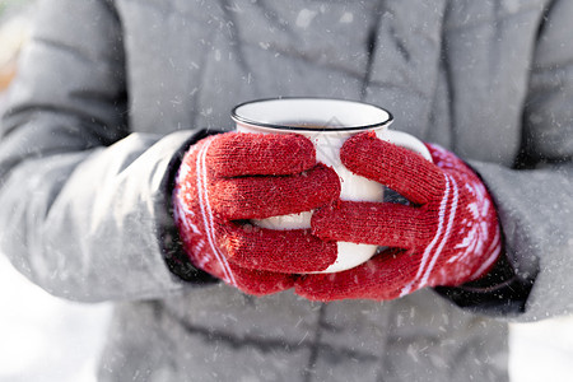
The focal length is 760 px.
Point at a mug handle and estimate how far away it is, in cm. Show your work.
Location: (405, 141)
Endpoints: (378, 131), (431, 155)
Apparent size = √((431 - 378)² + (155 - 131)²) = 58 px
True size ≈ 3.0 cm
Distance = focal length · true size / apparent size = 760 · 3.0 / 58 = 39.3 cm
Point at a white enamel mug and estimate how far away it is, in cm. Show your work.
Location: (326, 144)
Endpoints: (290, 98), (374, 251)
Apparent size = √((374 - 290)² + (251 - 98)²) = 175 px
True size ≈ 9.4 cm
Distance = focal length · true size / apparent size = 760 · 9.4 / 175 = 40.8 cm
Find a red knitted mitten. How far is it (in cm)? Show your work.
Location: (413, 228)
Endpoints: (296, 287), (489, 198)
Apparent size = √((489 - 296)² + (287 - 198)²) = 213 px
True size ≈ 11.5 cm
Distance = focal length · true size / apparent size = 760 · 11.5 / 213 = 41.0 cm
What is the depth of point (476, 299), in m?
0.456
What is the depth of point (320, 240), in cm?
38.1
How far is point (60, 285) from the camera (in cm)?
46.9
